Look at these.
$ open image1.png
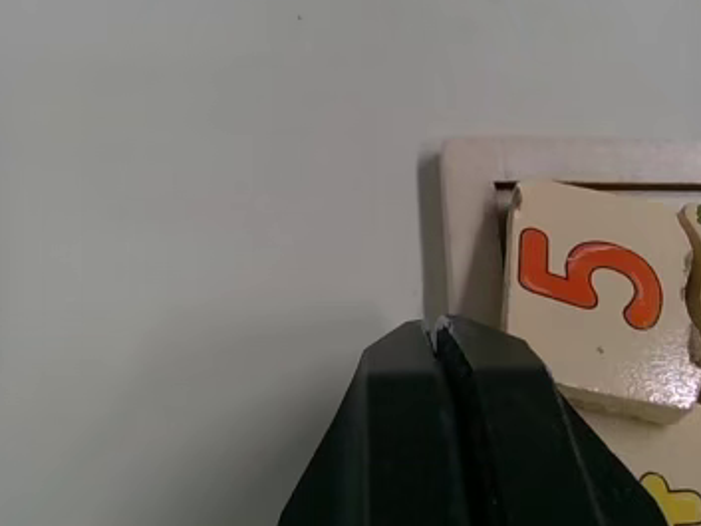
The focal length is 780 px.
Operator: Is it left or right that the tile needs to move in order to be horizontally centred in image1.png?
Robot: left
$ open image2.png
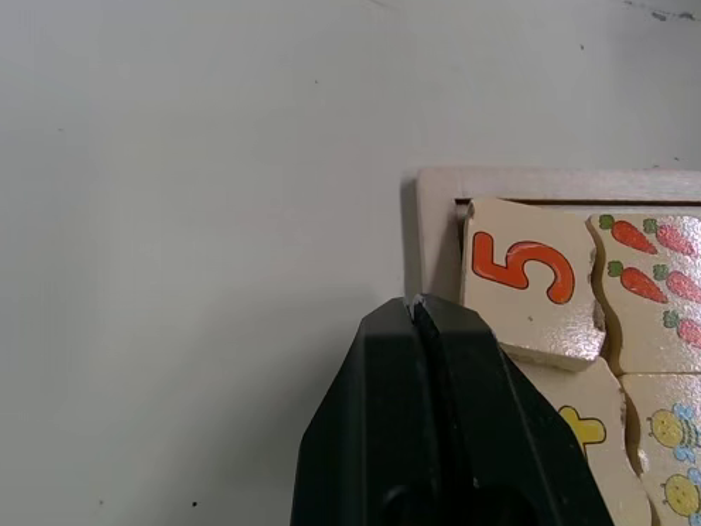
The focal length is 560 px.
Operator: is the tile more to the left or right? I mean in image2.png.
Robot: right
